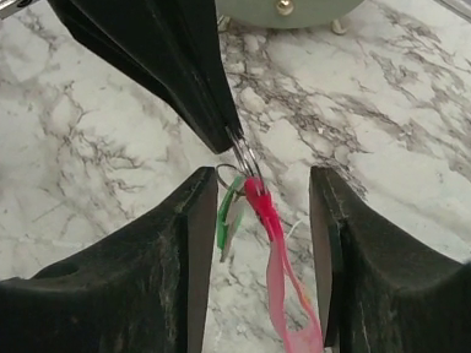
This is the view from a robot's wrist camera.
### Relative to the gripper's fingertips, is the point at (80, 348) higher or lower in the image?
Lower

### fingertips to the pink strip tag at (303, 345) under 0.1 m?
No

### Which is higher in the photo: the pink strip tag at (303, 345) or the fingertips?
The fingertips

